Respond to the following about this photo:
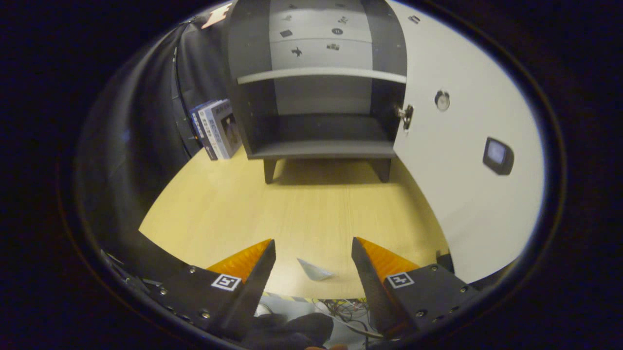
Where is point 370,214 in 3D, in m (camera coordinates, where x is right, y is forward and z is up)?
(0.127, 0.346, -0.088)

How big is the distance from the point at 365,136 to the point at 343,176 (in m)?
0.142

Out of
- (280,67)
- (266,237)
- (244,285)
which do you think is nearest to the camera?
(244,285)

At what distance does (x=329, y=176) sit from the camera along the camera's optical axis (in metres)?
0.452

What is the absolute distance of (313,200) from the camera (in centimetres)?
39.3

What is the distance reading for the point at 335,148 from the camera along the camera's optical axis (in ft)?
1.184

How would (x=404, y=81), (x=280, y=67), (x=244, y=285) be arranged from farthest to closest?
(x=280, y=67) → (x=404, y=81) → (x=244, y=285)

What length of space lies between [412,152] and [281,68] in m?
0.496

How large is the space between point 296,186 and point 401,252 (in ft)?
1.050

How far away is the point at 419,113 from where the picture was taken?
20.7cm

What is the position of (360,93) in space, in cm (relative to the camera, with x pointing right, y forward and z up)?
(16.8, 49.1, 37.3)

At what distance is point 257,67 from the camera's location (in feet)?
0.930

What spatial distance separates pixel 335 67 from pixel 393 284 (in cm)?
59.9

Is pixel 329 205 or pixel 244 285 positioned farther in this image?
pixel 329 205

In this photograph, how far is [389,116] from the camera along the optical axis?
14.74 inches

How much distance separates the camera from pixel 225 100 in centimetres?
45.8

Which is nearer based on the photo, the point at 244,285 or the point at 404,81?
the point at 244,285

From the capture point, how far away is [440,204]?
17.8 centimetres

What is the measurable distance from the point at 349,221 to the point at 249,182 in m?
0.316

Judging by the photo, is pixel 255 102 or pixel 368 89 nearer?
pixel 255 102

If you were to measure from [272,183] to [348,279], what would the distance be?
344 millimetres

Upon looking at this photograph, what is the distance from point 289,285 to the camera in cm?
23.8

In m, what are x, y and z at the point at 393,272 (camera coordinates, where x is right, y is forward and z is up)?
(0.050, 0.077, -0.067)
